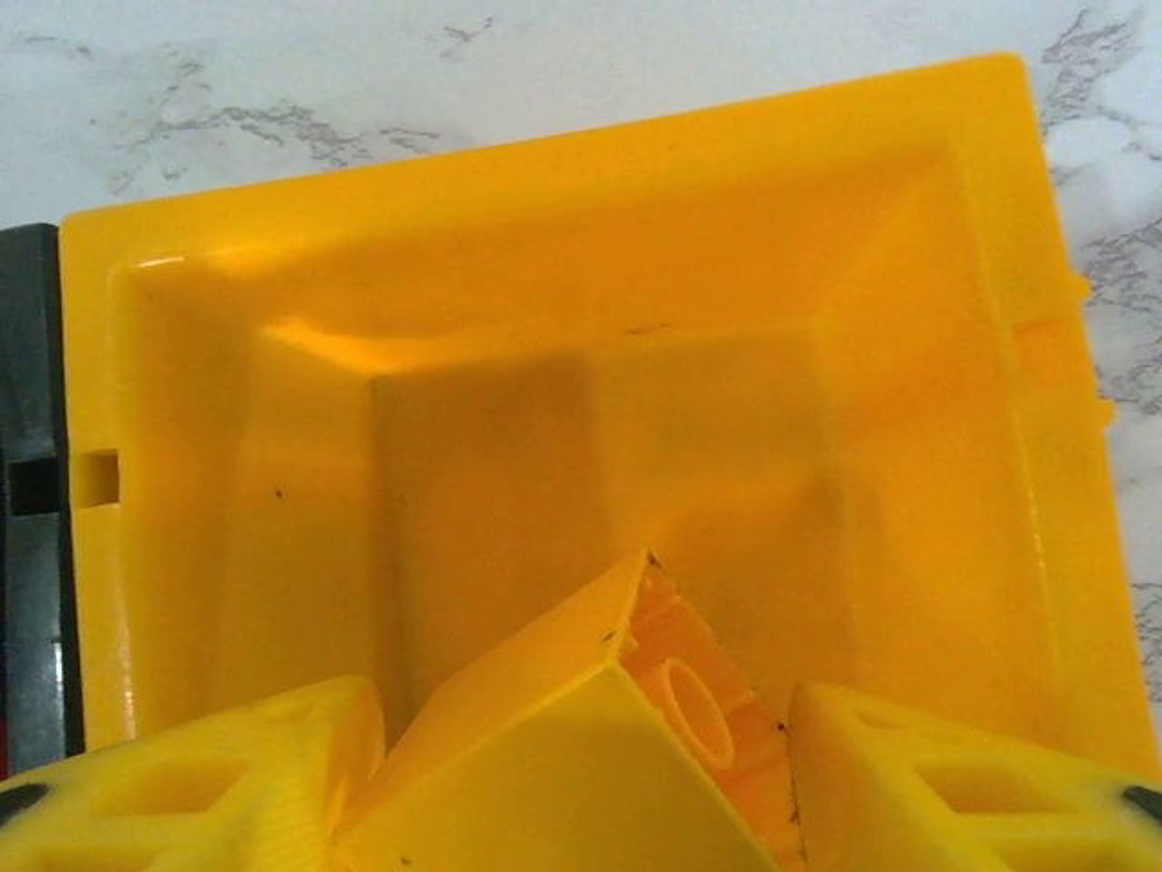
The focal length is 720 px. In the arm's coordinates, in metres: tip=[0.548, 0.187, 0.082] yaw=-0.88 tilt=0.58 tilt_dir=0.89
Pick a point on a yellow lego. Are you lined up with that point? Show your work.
Yellow lego: at (547, 763)
Spot straight below the gripper: (585, 718)
Gap right in the picture ≈ 0.000 m
Gap up in the picture ≈ 0.001 m
Picture right, in the arm's axes = (cos(yaw), sin(yaw)) = (cos(-0.88), sin(-0.88)) = (0.637, -0.771)
Picture up, in the arm's axes = (-sin(yaw), cos(yaw)) = (0.771, 0.637)
Move = gap right × picture right + gap up × picture up = 0.000 × (0.637, -0.771) + 0.001 × (0.771, 0.637) = (0.001, 0.001) m
New position = tip + move = (0.548, 0.187) + (0.001, 0.001) = (0.549, 0.188) m
Length of the move = √(0.001² + 0.001²) = 0.001 m
Lined up (within 0.02 m)? 0.001 < 0.02, so yes
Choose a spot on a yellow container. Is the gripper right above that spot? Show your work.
Yellow container: at (238, 364)
Spot straight below the gripper: (585, 718)
Gap right in the picture ≈ -0.054 m
Gap up in the picture ≈ 0.050 m
Picture right, in the arm's axes = (cos(yaw), sin(yaw)) = (cos(-0.88), sin(-0.88)) = (0.637, -0.771)
Picture up, in the arm's axes = (-sin(yaw), cos(yaw)) = (0.771, 0.637)
Move = gap right × picture right + gap up × picture up = -0.054 × (0.637, -0.771) + 0.050 × (0.771, 0.637) = (0.004, 0.073) m
New position = tip + move = (0.548, 0.187) + (0.004, 0.073) = (0.552, 0.260) m
Length of the move = √(0.004² + 0.073²) = 0.073 m
Lined up (within 0.02 m)? 0.073 ≥ 0.02, so no
